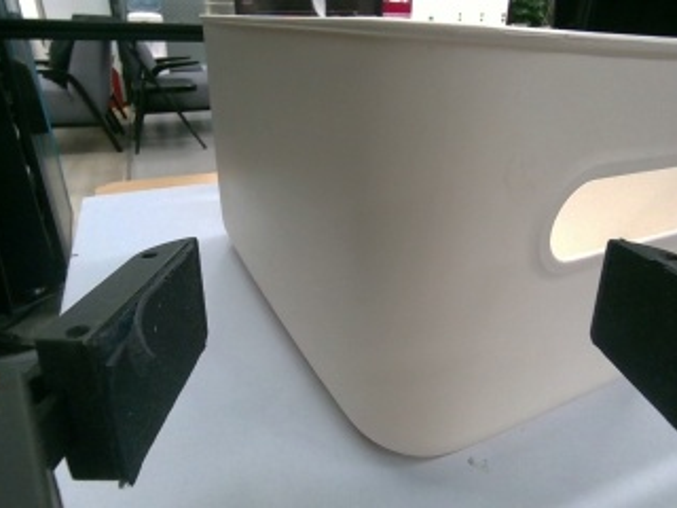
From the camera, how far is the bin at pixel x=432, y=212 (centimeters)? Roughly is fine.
Estimated at 13 centimeters.

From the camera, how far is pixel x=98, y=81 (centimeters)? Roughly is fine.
Estimated at 252 centimeters.

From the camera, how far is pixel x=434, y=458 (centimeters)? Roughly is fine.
Estimated at 19 centimeters.

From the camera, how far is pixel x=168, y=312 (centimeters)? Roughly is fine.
Estimated at 8 centimeters.

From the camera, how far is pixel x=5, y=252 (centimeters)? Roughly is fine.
Estimated at 126 centimeters.

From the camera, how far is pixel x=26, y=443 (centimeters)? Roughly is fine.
Estimated at 5 centimeters.

